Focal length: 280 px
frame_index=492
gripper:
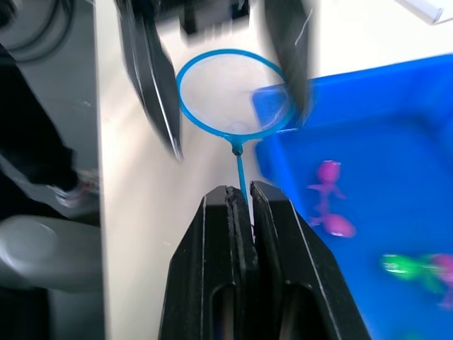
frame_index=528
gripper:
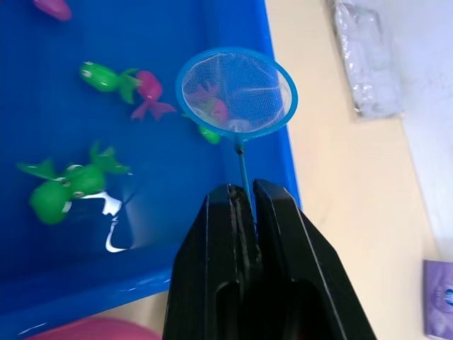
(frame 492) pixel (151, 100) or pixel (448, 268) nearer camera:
Pixel (151, 100)
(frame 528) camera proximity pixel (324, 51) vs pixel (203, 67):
Pixel (203, 67)
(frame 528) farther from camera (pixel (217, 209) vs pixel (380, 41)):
Pixel (380, 41)
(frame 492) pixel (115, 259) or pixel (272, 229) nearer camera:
Pixel (272, 229)
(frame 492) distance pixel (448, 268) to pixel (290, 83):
19 centimeters
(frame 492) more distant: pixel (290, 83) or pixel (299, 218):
Pixel (290, 83)
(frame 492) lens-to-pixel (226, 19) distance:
14 centimeters
